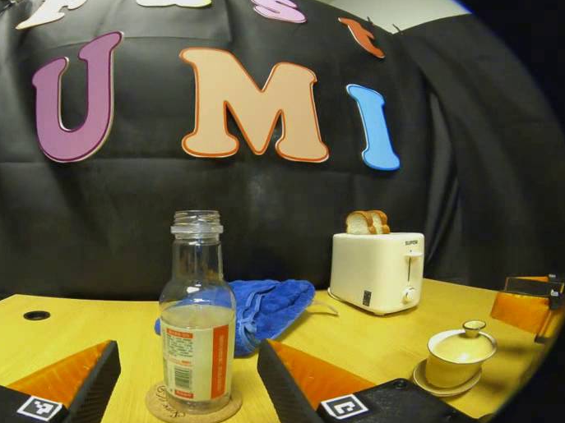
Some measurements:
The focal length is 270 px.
Which one is closer to the lens, the point at (295, 310) or the point at (347, 63), in this image? Reply in plain English. Should be the point at (295, 310).
Tell which is farther away: the point at (198, 182) or the point at (354, 328). Reply in plain English. It would be the point at (198, 182).
Check which of the point at (35, 170) and the point at (118, 62) is farther from the camera. Reply in plain English. The point at (118, 62) is the more distant one.
Judging from the image, how far is the point at (198, 182) from the point at (118, 62) in cm? Round it. Reply in plain English. I get 38 cm.
Please compute the straight-line distance between the point at (347, 63) and the point at (35, 170). Give it in cm. Round it. Reply in plain English. Just about 91 cm.
Say the depth of the point at (381, 283). Give it in cm. Round it. Reply in plain English. 42 cm from the camera.
What is the true 3D distance from the point at (381, 283) to the point at (354, 328) in cm? Round it. Reply in plain English. Straight line: 10 cm.
